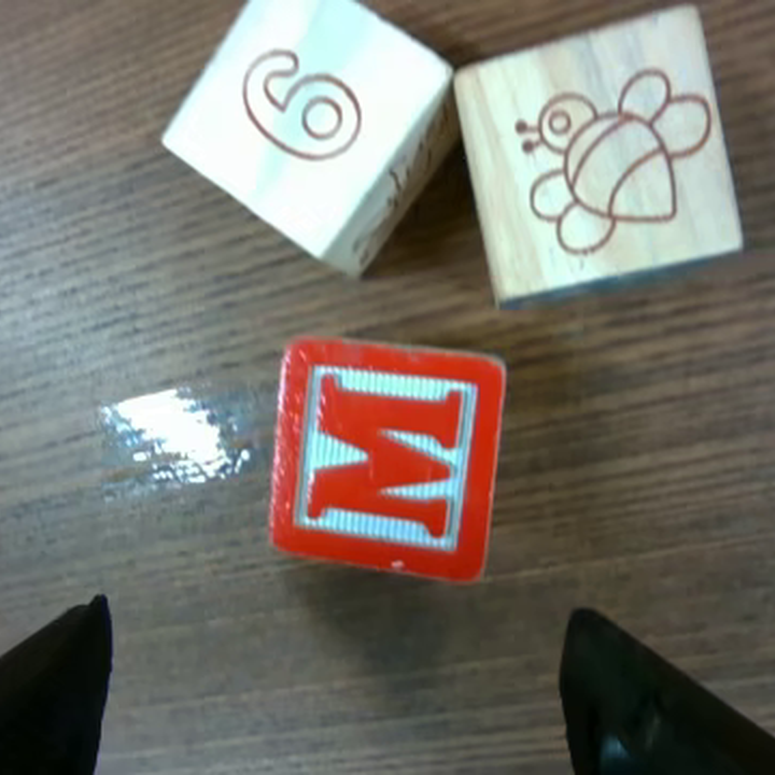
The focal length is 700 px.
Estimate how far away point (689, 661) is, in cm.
11.6
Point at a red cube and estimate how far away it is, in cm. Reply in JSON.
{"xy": [388, 427], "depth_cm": 9.3}
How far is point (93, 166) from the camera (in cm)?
13.4
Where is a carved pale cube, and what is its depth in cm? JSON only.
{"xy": [593, 132], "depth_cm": 8.6}
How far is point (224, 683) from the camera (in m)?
0.13
